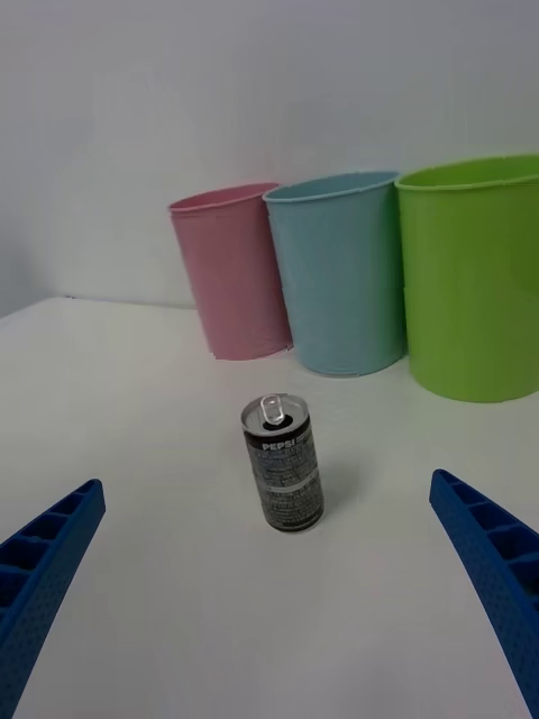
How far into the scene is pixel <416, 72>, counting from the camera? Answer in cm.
49.1 centimeters
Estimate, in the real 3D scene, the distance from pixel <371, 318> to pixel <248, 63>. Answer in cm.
38.4 centimeters
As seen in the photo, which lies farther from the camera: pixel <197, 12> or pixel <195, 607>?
pixel <197, 12>
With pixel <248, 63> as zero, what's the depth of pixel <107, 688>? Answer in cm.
-30.8 centimeters
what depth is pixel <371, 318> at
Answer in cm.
52.3 centimeters
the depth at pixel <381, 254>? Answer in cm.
48.9 centimeters
